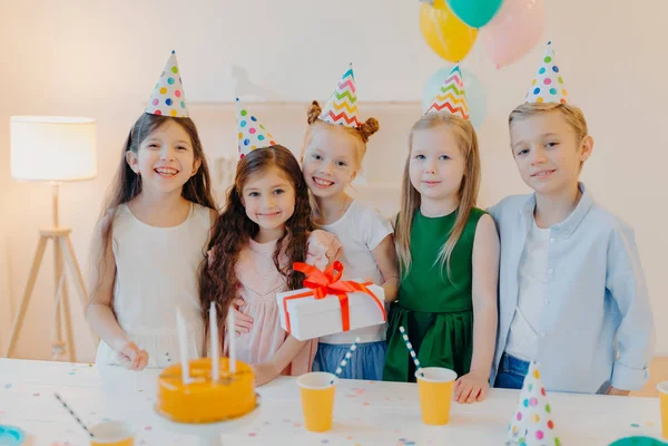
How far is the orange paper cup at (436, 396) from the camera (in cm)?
132.1
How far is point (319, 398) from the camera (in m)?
1.292
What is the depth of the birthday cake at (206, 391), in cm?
100.2
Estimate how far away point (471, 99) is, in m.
2.855
